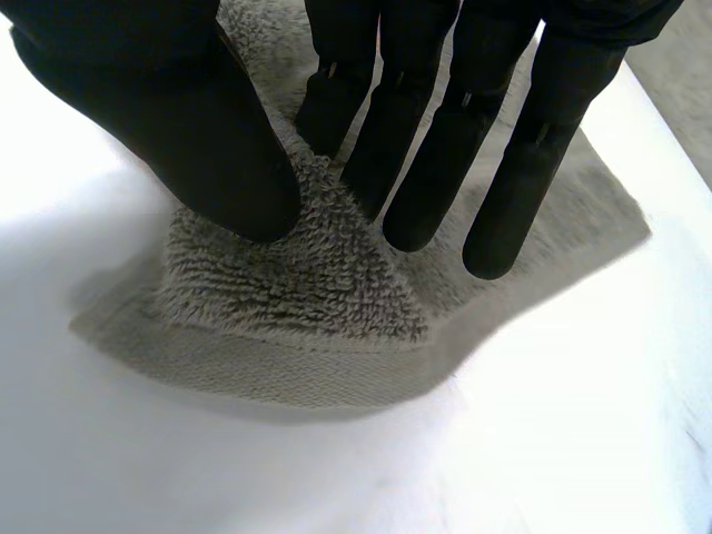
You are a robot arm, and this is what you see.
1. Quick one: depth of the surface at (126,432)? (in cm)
11.3 centimetres.
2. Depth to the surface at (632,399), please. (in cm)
23.5 centimetres.
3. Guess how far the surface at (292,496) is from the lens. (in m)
0.127 metres.
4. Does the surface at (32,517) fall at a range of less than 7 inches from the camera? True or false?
True.
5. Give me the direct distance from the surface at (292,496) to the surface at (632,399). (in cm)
20.1 centimetres.
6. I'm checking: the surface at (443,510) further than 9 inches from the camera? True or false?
False.
